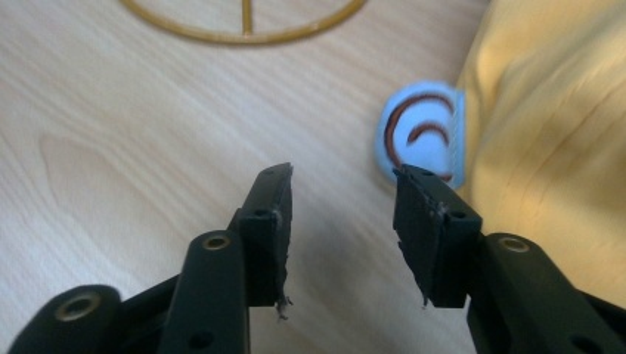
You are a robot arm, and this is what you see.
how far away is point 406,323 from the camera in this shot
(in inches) approx. 4.4 in
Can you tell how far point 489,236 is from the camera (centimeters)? approx. 7.0 cm
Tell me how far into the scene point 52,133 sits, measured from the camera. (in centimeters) approx. 13.2 cm
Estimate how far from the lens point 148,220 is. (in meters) approx. 0.120 m
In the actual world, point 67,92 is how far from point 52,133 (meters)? approx. 0.022 m
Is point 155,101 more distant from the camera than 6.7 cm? yes
